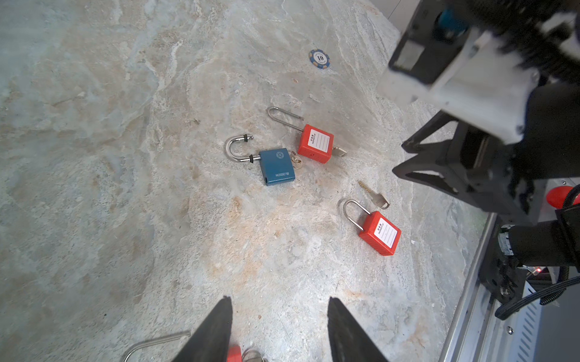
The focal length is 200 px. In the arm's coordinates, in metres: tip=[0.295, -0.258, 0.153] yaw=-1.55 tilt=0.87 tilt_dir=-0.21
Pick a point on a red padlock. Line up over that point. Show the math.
Red padlock: pixel (379, 233)
Where the gripper would land: (243, 291)
Gap right in the image ≈ 0.176 m
Gap up in the image ≈ 0.064 m
Image right, in the arm's axes = (cos(yaw), sin(yaw)) = (cos(-1.55), sin(-1.55)) = (0.021, -1.000)
Image up, in the arm's axes = (-sin(yaw), cos(yaw)) = (1.000, 0.021)
Move = gap right · image right + gap up · image up = 0.176 · (0.021, -1.000) + 0.064 · (1.000, 0.021) = (0.068, -0.175) m
Target = tip + move = (0.295, -0.258) + (0.068, -0.175) = (0.363, -0.433) m
Distance to move = √(0.068² + (-0.175)²) = 0.188 m
Lined up already (within 0.02 m)? 0.188 ≥ 0.02, so no
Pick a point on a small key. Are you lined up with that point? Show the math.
Small key: pixel (379, 200)
Where the gripper would land: (243, 291)
Gap right in the image ≈ 0.202 m
Gap up in the image ≈ 0.117 m
Image right, in the arm's axes = (cos(yaw), sin(yaw)) = (cos(-1.55), sin(-1.55)) = (0.021, -1.000)
Image up, in the arm's axes = (-sin(yaw), cos(yaw)) = (1.000, 0.021)
Move = gap right · image right + gap up · image up = 0.202 · (0.021, -1.000) + 0.117 · (1.000, 0.021) = (0.121, -0.200) m
Target = tip + move = (0.295, -0.258) + (0.121, -0.200) = (0.416, -0.458) m
Distance to move = √(0.121² + (-0.200)²) = 0.234 m
Lined up (within 0.02 m)? 0.234 ≥ 0.02, so no
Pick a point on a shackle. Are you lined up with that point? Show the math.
Shackle: pixel (349, 201)
Where the gripper would land: (243, 291)
Gap right in the image ≈ 0.141 m
Gap up in the image ≈ 0.107 m
Image right, in the arm's axes = (cos(yaw), sin(yaw)) = (cos(-1.55), sin(-1.55)) = (0.021, -1.000)
Image up, in the arm's axes = (-sin(yaw), cos(yaw)) = (1.000, 0.021)
Move = gap right · image right + gap up · image up = 0.141 · (0.021, -1.000) + 0.107 · (1.000, 0.021) = (0.110, -0.139) m
Target = tip + move = (0.295, -0.258) + (0.110, -0.139) = (0.405, -0.397) m
Distance to move = √(0.110² + (-0.139)²) = 0.177 m
Lined up (within 0.02 m)? 0.177 ≥ 0.02, so no
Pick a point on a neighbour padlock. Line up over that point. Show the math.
Neighbour padlock: pixel (315, 147)
Where the gripper would land: (243, 291)
Gap right in the image ≈ 0.087 m
Gap up in the image ≈ 0.172 m
Image right, in the arm's axes = (cos(yaw), sin(yaw)) = (cos(-1.55), sin(-1.55)) = (0.021, -1.000)
Image up, in the arm's axes = (-sin(yaw), cos(yaw)) = (1.000, 0.021)
Move = gap right · image right + gap up · image up = 0.087 · (0.021, -1.000) + 0.172 · (1.000, 0.021) = (0.174, -0.083) m
Target = tip + move = (0.295, -0.258) + (0.174, -0.083) = (0.469, -0.341) m
Distance to move = √(0.174² + (-0.083)²) = 0.193 m
Lined up already (within 0.02 m)? 0.193 ≥ 0.02, so no
